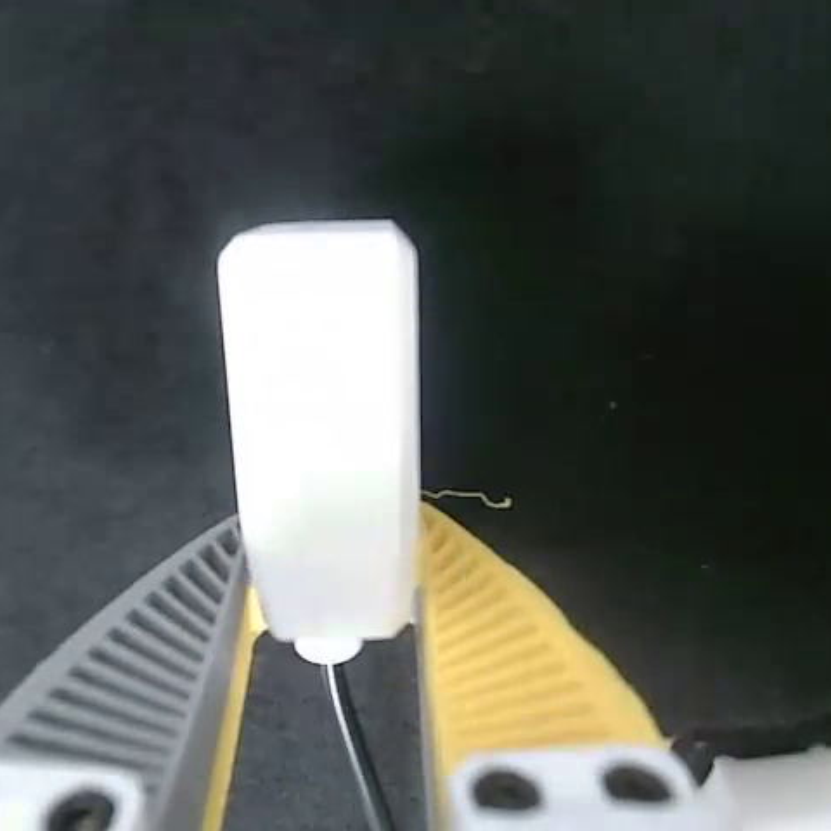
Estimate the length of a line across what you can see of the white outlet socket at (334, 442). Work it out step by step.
Actual span: about 2.4 cm
Edge pixels: (232, 446), (419, 440)
Apparent span = sqrt((419 - 232)^2 + (446 - 440)^2) = 187 px
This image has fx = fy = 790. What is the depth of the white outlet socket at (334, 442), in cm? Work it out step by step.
Distance from the camera = focal length * actual span / apparent span = 790 * 2.4 / 187 = 10.1 cm
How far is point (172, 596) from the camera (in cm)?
10.2
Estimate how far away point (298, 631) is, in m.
0.109
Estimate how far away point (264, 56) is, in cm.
12.1
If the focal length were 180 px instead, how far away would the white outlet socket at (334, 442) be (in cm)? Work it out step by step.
Distance from the camera = focal length * actual span / apparent span = 180 * 2.4 / 187 = 2.3 cm
